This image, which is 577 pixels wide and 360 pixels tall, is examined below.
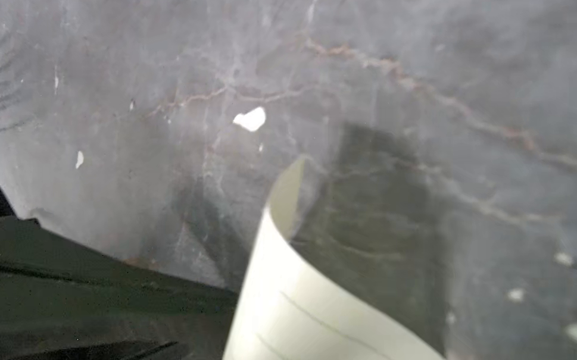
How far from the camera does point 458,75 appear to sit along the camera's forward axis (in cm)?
8.4

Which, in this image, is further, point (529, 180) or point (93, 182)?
point (93, 182)

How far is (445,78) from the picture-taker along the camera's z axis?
8.5cm

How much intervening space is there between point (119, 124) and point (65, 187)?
6.8cm

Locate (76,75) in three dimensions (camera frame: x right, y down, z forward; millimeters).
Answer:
(-103, -48, 183)

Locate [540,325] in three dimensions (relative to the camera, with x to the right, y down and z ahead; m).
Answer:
(0.040, 0.023, 0.075)

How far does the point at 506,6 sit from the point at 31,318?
0.368 ft

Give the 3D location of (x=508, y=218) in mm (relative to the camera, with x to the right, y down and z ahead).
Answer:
(36, 7, 79)

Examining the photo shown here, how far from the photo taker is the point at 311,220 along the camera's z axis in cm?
10.2

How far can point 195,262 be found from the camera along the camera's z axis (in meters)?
0.130

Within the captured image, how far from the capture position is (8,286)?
8.9 cm

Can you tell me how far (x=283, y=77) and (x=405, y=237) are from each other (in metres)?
0.047

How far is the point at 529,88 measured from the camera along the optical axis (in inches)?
3.05

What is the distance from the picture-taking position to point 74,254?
0.104 m

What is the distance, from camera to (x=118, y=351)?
11.7cm

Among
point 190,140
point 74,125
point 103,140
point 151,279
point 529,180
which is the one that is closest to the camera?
point 529,180

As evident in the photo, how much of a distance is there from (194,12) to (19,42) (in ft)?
0.595

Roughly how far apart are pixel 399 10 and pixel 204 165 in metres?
0.065

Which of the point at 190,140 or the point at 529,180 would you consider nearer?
the point at 529,180

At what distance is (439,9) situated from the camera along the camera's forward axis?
0.086 m

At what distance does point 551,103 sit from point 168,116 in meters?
0.103

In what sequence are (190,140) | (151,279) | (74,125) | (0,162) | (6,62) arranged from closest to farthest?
(151,279) < (190,140) < (74,125) < (6,62) < (0,162)
